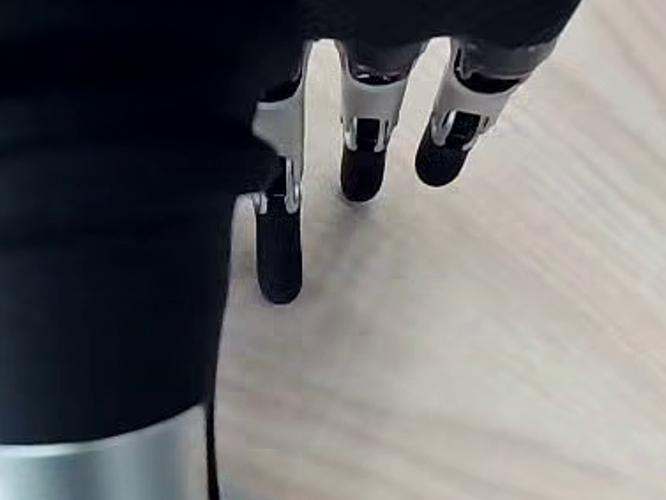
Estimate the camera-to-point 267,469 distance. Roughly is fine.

19 cm

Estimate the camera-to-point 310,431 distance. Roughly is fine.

20 cm

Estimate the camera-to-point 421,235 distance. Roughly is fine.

22 cm

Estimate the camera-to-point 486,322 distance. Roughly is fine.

23 cm

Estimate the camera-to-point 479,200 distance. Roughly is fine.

24 cm

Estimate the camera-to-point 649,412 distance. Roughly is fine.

26 cm

